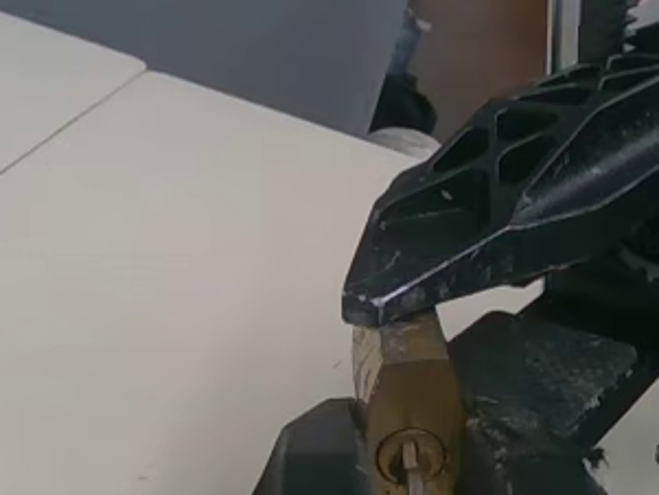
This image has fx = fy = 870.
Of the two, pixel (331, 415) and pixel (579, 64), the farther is pixel (579, 64).
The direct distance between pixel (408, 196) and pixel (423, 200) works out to 0.2 cm.
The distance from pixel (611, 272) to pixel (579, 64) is 3.7 cm.
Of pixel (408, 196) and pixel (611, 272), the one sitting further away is pixel (611, 272).
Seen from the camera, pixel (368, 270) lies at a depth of 10.4 cm.
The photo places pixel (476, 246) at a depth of 10.4 cm.
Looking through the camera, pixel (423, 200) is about 11.4 cm away.
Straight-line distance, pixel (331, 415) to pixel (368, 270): 2.0 cm.
